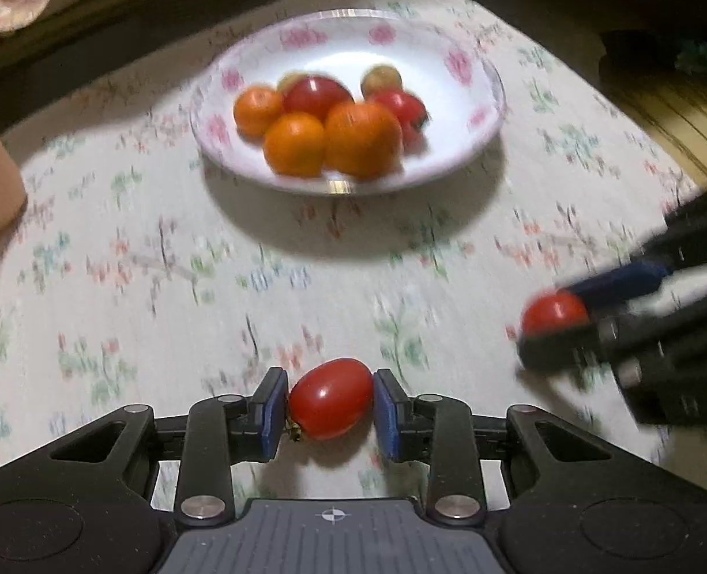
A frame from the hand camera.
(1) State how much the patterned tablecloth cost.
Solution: The photo can't tell me what the tablecloth cost.
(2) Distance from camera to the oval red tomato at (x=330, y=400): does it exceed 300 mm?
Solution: No.
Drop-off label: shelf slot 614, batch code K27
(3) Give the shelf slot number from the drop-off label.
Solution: Shelf slot 614
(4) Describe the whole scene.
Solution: A black gripper with blue pads holds a small red fruit above a table covered with a floral cloth. Beyond it is a white plate with pink decorations, holding orange, red and brownish fruits. At the right, another dark gripper holds a second red fruit.
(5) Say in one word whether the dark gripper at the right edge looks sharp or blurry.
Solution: Blurry
